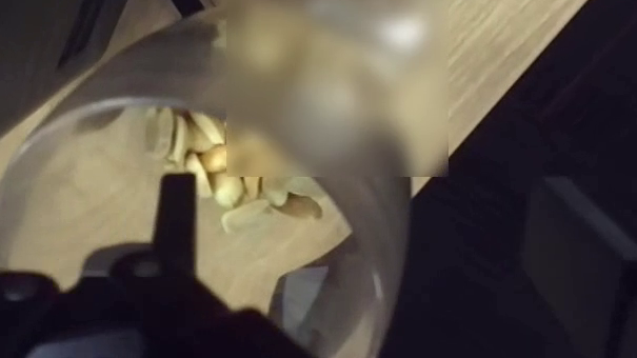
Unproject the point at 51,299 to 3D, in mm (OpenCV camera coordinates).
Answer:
(-39, 18, 110)

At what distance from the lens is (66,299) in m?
0.12

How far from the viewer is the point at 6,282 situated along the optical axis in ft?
0.36

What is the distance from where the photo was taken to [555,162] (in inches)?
48.16

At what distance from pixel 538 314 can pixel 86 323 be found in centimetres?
132.1

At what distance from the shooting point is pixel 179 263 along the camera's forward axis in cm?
12.4

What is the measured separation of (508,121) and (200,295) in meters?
1.12

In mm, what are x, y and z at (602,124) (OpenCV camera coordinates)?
(410, -82, 1181)

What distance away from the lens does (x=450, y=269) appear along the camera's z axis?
1.34m

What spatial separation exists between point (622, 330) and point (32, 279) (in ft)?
0.31

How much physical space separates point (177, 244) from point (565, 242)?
0.244ft

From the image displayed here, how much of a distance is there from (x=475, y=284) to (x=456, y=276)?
0.110 feet

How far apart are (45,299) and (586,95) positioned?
114.4 centimetres

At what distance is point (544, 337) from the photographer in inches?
54.10

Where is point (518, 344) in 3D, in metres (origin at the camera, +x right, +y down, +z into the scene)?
(0.335, 0.280, 1.390)

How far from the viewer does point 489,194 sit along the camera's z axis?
1.26m

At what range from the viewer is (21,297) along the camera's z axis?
4.22 inches

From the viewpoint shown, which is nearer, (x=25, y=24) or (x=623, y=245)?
(x=623, y=245)

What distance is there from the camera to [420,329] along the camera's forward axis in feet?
4.62
